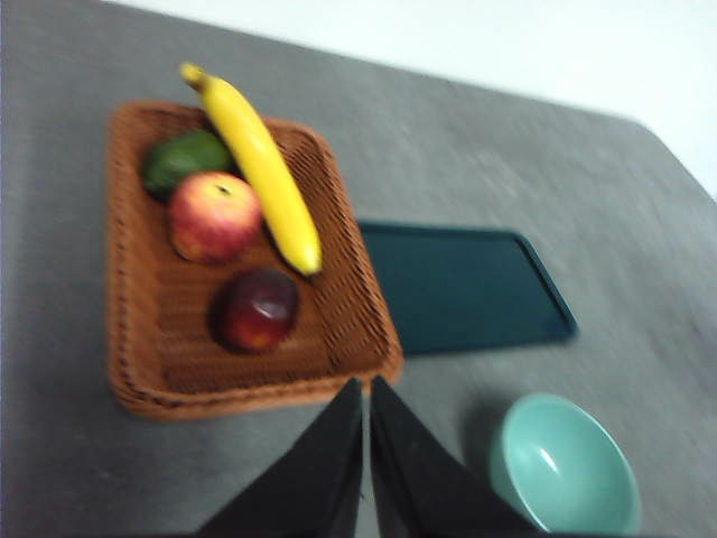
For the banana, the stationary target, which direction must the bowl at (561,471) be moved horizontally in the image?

left

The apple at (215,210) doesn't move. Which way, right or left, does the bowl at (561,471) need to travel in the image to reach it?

left

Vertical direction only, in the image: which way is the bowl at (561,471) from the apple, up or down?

down

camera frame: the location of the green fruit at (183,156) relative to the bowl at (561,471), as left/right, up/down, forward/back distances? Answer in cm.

left by 31.8 cm, then up by 26.7 cm, then back by 2.3 cm

